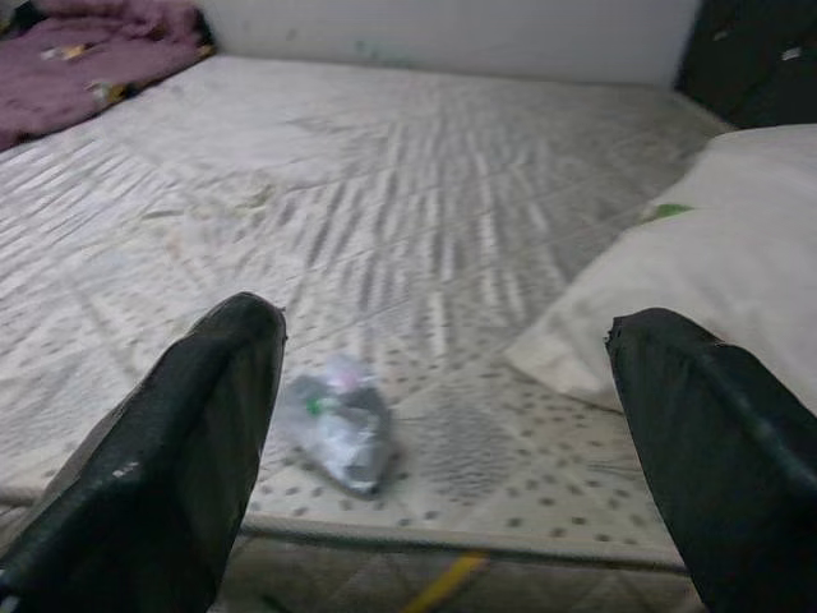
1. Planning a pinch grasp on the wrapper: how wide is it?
8.2 centimetres
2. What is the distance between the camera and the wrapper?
32.3 centimetres
